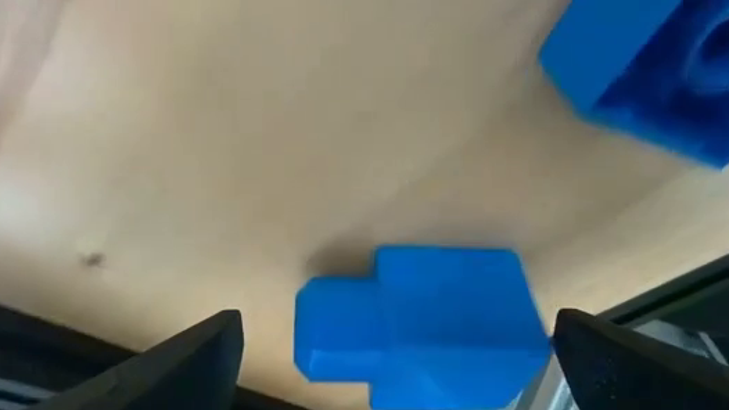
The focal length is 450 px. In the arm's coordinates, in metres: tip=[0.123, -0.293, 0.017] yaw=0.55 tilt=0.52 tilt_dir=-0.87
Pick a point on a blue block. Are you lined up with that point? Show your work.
Blue block: pixel (426, 330)
Going straight down, the gripper lands at: (395, 331)
Gap right in the image ≈ 0.006 m
Gap up in the image ≈ 0.009 m
Image right, in the arm's axes = (cos(yaw), sin(yaw)) = (cos(0.55), sin(0.55)) = (0.853, 0.523)
Image up, in the arm's axes = (-sin(yaw), cos(yaw)) = (-0.523, 0.853)
Move = gap right * image right + gap up * image up = 0.006 * (0.853, 0.523) + 0.009 * (-0.523, 0.853) = (0.000, 0.011) m
Goal = tip + move = (0.123, -0.293) + (0.000, 0.011) = (0.123, -0.282) m
Distance to move = sqrt(0.000^2 + 0.011^2) = 0.011 m
Lined up (within 0.02 m)? 0.011 < 0.02, so yes
